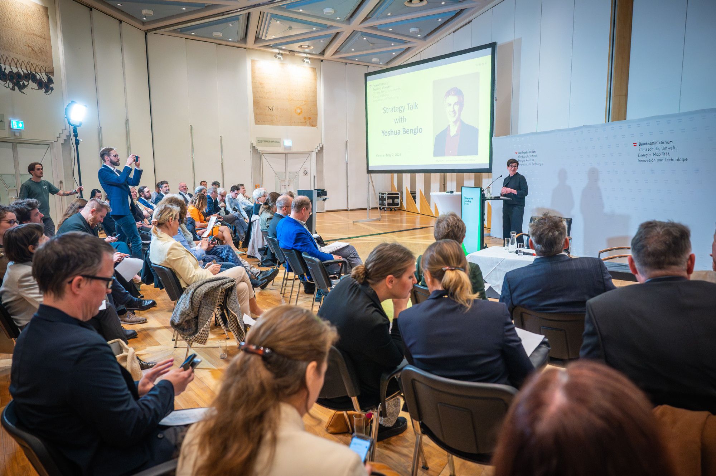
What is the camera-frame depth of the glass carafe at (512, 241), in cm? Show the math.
Edges: (514, 231), (512, 252)
Physical size across the line of sight: about 21.4 cm
Size in the image = sqrt((514 - 512)^2 + (252 - 231)^2) = 21 px
Focal length: about 430 px
Depth = focal length * physical size / size in the image = 430 * 21.4 / 21 = 438.2 cm
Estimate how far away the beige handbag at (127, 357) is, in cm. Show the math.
Edges: (115, 339), (138, 380)
Physical size across the line of sight: about 24.6 cm
Size in the image = sqrt((138 - 115)^2 + (380 - 339)^2) = 47 px
Depth = focal length * physical size / size in the image = 430 * 24.6 / 47 = 225.1 cm
